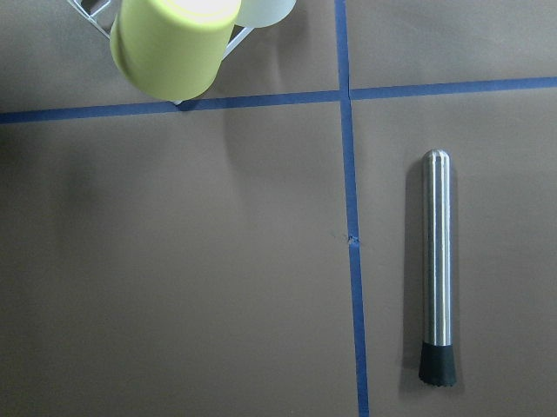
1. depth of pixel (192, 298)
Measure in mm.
375 millimetres
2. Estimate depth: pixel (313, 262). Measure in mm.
374 millimetres
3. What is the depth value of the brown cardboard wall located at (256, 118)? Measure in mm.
brown cardboard wall not visible
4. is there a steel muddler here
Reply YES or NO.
YES
